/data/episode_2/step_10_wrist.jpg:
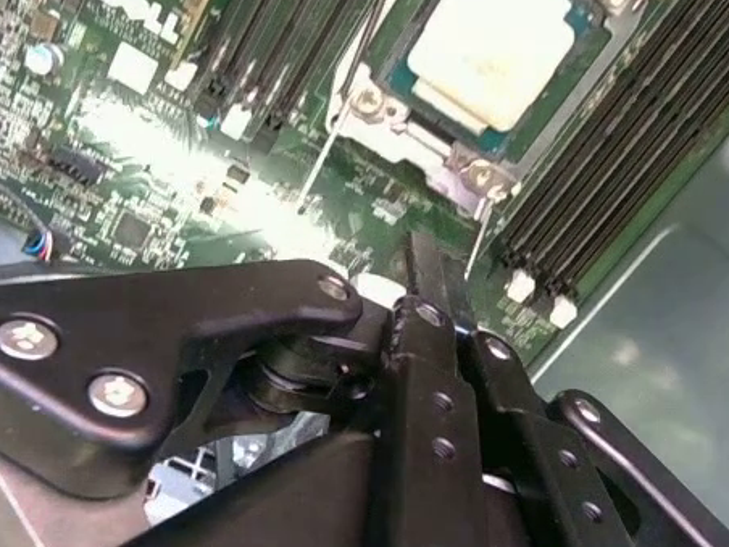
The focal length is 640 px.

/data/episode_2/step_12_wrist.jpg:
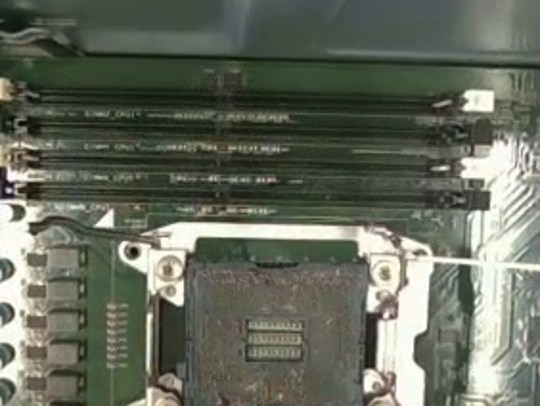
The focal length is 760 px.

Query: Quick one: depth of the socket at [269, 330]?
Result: Approx. 0.246 m
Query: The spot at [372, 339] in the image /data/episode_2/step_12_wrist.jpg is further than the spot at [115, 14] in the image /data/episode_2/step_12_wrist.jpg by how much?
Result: Approx. 0.048 m
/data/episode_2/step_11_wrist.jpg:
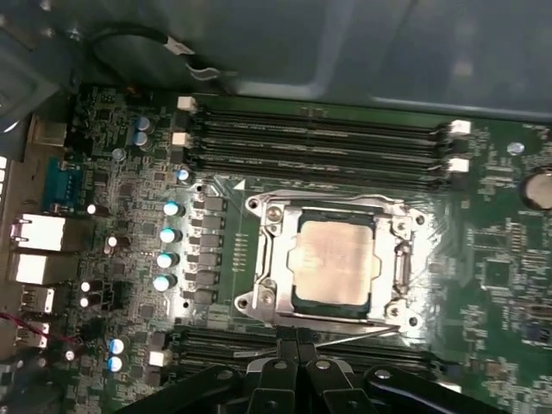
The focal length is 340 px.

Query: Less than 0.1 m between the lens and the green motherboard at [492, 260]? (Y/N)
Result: N
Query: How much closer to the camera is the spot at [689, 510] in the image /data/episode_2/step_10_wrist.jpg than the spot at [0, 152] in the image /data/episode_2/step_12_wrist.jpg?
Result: 0.124 m
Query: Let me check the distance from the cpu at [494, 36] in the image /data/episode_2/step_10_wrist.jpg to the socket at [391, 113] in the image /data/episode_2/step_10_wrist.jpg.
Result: Approx. 0.041 m
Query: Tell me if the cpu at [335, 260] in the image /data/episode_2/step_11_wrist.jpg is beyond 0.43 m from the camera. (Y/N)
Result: N
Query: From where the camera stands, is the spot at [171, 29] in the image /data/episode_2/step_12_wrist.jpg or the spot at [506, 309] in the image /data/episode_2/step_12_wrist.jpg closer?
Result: The spot at [171, 29] in the image /data/episode_2/step_12_wrist.jpg
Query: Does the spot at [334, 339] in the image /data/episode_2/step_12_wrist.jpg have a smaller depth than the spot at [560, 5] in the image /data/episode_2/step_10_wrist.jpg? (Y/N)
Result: N
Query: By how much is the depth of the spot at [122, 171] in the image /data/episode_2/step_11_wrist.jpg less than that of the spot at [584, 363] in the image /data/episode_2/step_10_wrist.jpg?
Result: 0.040 m
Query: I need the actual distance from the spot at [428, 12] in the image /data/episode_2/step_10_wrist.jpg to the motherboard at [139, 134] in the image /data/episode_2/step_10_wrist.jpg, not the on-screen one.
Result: Approx. 0.106 m
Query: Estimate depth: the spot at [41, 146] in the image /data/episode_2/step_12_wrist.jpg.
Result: Approx. 0.240 m
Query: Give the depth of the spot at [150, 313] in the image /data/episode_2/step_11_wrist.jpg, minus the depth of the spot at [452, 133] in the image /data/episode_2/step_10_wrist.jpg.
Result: -0.031 m
